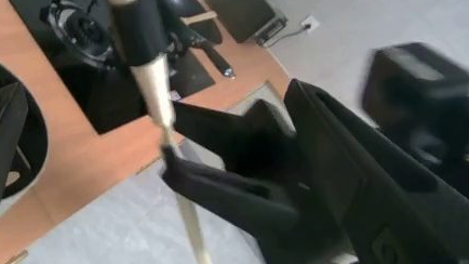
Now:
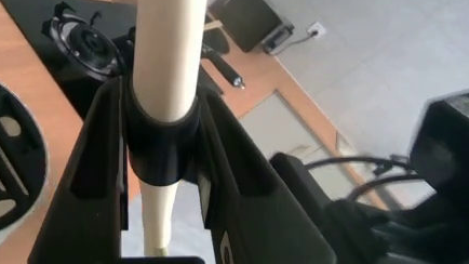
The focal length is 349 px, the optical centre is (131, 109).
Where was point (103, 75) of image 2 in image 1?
[99, 62]
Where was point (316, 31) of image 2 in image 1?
[309, 25]
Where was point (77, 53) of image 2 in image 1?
[74, 40]
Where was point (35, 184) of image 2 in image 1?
[35, 159]
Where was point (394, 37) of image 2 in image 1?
[385, 32]
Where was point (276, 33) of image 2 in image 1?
[269, 25]
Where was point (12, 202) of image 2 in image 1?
[17, 174]
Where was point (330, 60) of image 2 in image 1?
[321, 53]
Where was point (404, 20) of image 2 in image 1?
[395, 16]
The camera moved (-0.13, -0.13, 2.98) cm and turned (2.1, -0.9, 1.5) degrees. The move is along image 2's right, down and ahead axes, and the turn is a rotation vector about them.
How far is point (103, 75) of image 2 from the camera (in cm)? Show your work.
Same point in image 1: (99, 62)
Lens distortion: small
Without the rotation = (99, 62) rotated by (-2.1, 0.9, -1.5) degrees = (104, 76)
Disparity in x = 104 - 103 = 1 px, too small to triangulate
Depth by eye ~ 76.0 cm
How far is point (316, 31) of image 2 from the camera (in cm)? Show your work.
Same point in image 1: (309, 25)
Lens distortion: small
Without the rotation = (309, 25) rotated by (-2.1, 0.9, -1.5) degrees = (312, 33)
Disparity in x = 312 - 316 = -4 px, too small to triangulate
Depth by eye ~ 180.2 cm
